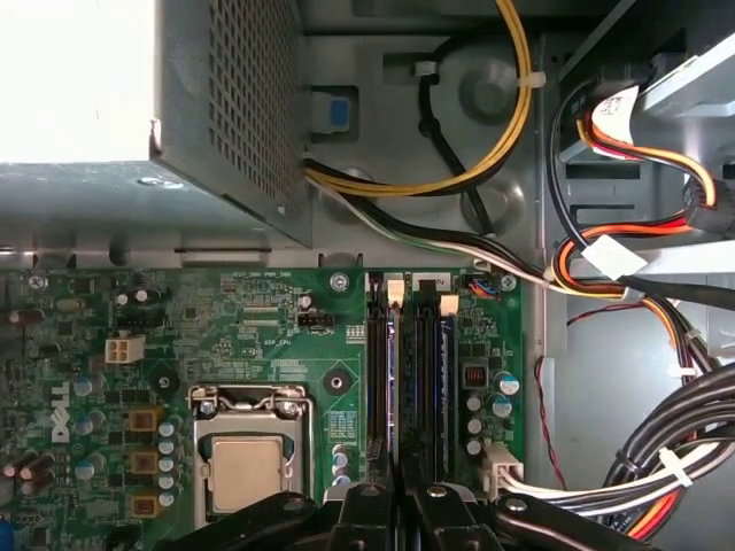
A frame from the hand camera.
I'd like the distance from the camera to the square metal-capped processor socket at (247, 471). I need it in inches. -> 7.5 in
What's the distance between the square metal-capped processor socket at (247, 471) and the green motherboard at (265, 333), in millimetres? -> 58 mm
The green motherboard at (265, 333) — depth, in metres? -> 0.198 m
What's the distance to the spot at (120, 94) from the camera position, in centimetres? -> 5.6 cm
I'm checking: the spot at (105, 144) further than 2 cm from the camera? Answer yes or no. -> yes
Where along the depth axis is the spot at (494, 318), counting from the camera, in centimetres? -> 19.6 cm
